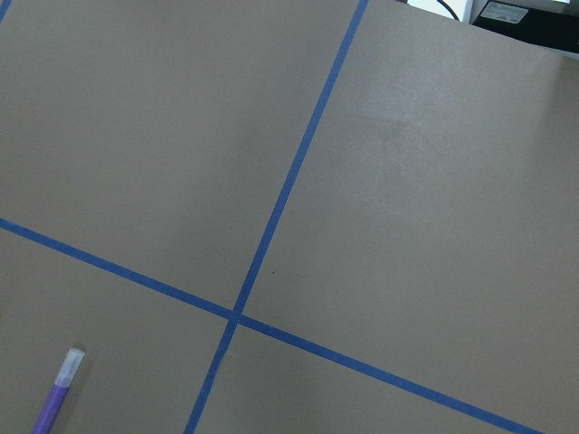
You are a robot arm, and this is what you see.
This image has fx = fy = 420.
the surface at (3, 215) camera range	18 in
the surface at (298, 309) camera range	17 in
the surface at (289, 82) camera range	19 in
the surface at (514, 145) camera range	18 in
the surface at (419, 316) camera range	17 in
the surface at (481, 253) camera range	17 in
